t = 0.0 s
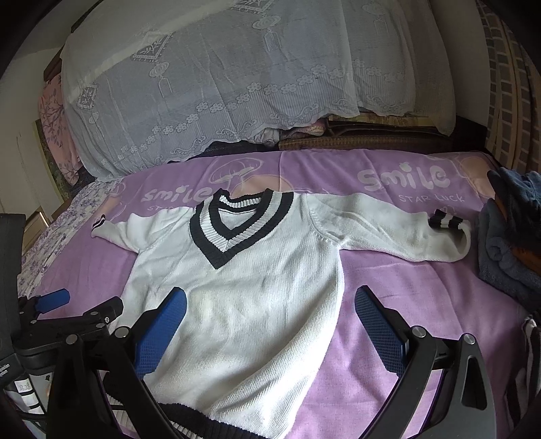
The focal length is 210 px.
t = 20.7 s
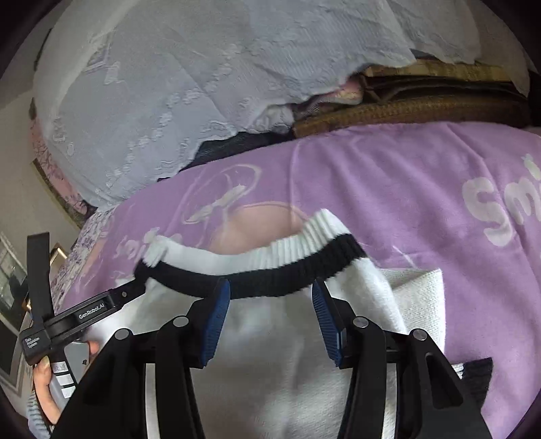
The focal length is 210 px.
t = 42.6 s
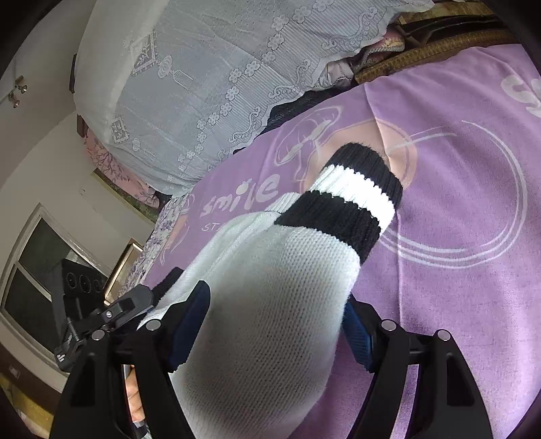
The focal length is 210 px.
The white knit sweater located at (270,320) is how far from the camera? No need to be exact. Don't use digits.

Nine centimetres

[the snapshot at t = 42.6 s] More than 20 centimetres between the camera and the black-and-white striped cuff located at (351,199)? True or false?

False

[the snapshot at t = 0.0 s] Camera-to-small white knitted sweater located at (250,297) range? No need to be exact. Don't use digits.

Twenty-three centimetres

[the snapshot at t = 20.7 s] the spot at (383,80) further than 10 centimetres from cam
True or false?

True

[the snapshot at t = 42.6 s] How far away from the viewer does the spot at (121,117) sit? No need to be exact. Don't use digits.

Sixty-six centimetres

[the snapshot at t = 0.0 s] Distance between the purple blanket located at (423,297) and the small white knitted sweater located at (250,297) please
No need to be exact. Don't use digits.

Twenty-one centimetres

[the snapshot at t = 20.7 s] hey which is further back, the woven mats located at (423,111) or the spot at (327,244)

The woven mats located at (423,111)

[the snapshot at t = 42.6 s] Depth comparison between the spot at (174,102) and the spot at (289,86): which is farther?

The spot at (174,102)

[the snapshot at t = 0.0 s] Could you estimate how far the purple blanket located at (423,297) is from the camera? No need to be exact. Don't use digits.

Twenty centimetres

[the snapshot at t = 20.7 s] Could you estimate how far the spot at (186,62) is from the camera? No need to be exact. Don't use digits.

Thirty-five centimetres

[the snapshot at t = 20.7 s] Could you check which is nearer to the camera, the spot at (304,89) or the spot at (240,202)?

The spot at (240,202)

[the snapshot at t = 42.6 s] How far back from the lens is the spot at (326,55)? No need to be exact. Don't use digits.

Thirty-five centimetres

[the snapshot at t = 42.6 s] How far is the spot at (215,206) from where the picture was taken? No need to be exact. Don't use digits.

Forty-four centimetres

